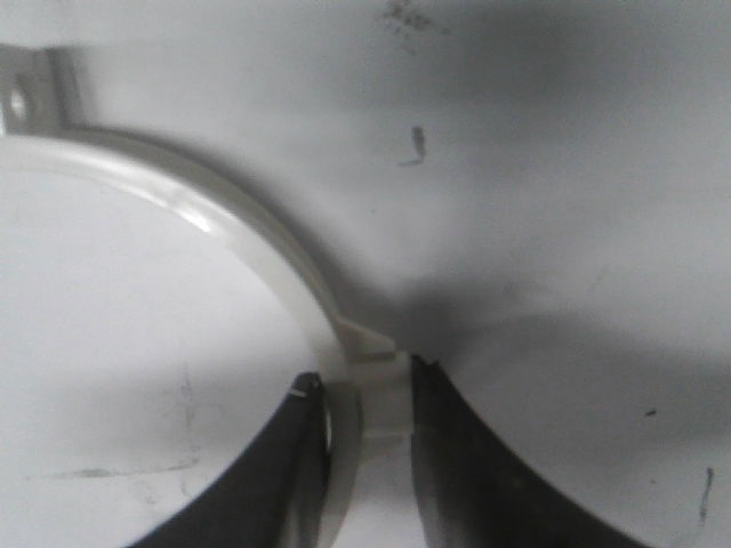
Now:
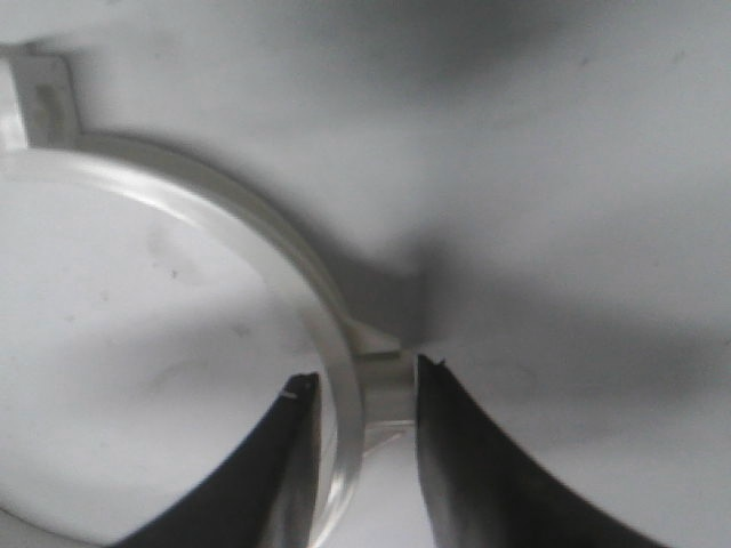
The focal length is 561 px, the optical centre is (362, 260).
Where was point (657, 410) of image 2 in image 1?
out of view
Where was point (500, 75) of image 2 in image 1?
out of view
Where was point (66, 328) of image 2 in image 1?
out of view
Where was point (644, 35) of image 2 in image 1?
out of view
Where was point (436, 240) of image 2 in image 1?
out of view
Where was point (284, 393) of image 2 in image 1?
on the gripper
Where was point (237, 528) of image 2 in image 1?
on the gripper
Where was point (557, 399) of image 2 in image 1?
out of view
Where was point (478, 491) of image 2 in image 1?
on the gripper
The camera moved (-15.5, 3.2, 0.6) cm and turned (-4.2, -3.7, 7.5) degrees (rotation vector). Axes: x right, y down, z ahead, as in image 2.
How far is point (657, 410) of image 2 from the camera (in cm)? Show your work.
In image 1: out of view, so can't triangulate
Depth by eye: about 14.5 cm
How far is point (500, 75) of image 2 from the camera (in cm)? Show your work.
In image 1: out of view, so can't triangulate
Depth by eye: about 12.0 cm
